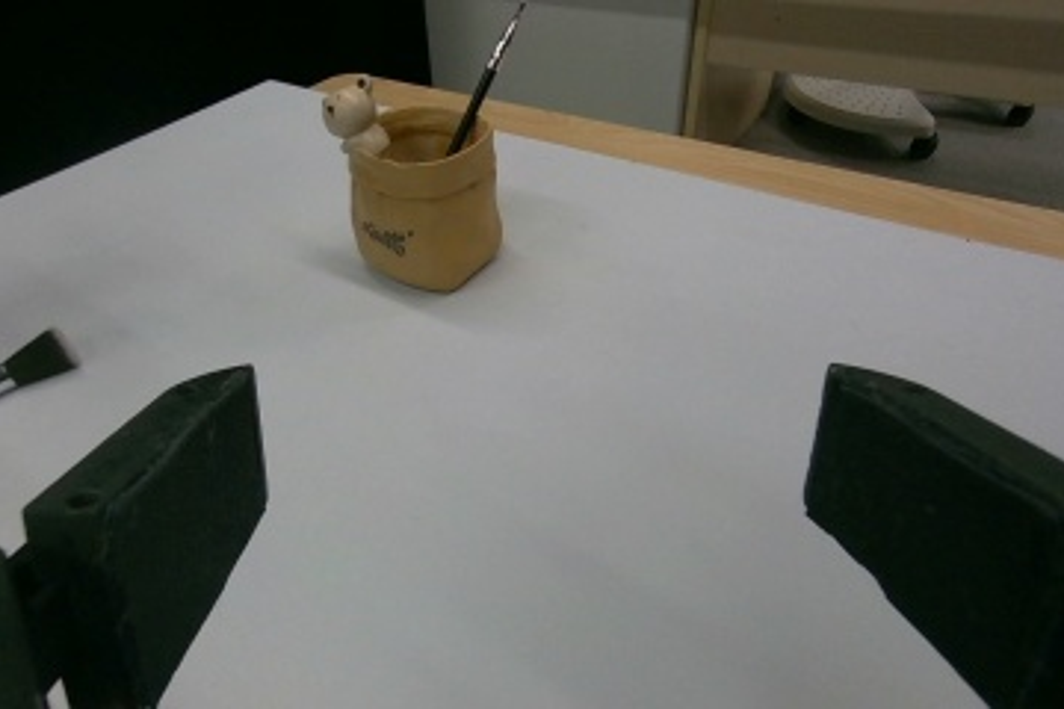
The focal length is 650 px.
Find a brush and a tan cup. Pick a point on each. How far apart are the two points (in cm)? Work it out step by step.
Brush: pixel (42, 361), depth: about 32.6 cm
Tan cup: pixel (424, 193), depth: about 31.1 cm
Difference across the image: about 21.2 cm
Depth difference = 32.6 - 31.1 = 1.5 cm
Straight-line distance = sqrt(difference across the image^2 + depth difference^2) = sqrt(21.2^2 + 1.5^2) = 21.3 cm
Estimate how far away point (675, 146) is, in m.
0.501
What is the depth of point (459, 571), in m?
0.226
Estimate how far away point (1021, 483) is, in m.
0.064
